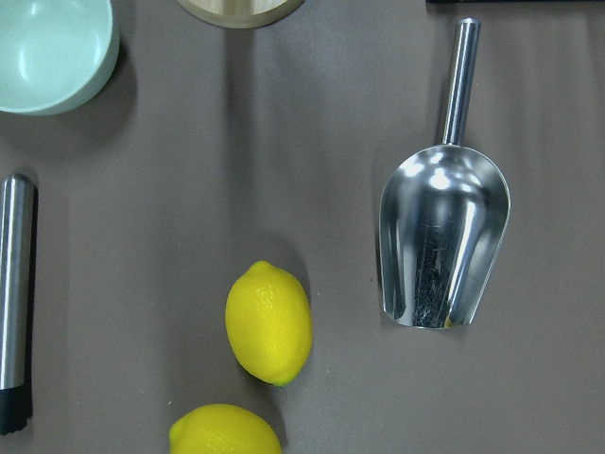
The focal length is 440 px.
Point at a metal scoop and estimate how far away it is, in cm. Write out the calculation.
Position in the image: (446, 200)
Endpoints: (405, 161), (508, 195)
Size in the image = sqrt((508 - 405)**2 + (195 - 161)**2) = 108 px
True size ~ 8.0 cm
Distance from the camera = focal length * true size / size in the image = 440 * 8.0 / 108 = 32.6 cm
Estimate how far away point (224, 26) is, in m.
0.382
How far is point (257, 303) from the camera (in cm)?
31.0
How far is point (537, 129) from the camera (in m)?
0.370
